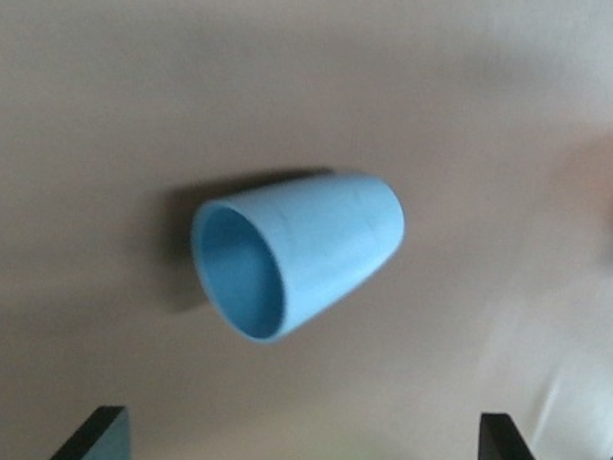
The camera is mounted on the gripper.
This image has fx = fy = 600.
> Depth estimate for the cup at [296, 252], please.
Approximately 27.9 cm.
> Looking at this photo, what's the depth of pixel [229, 359]?
37.1 cm or so.
> How far off is pixel [94, 362] from whoever took this picture?
The depth is 31.0 cm.
> What's the straight distance from pixel [117, 75] over to the cup at [296, 252]?
roughly 11.0 cm
> At what distance from the camera does pixel [601, 312] appear?
About 80.8 cm.
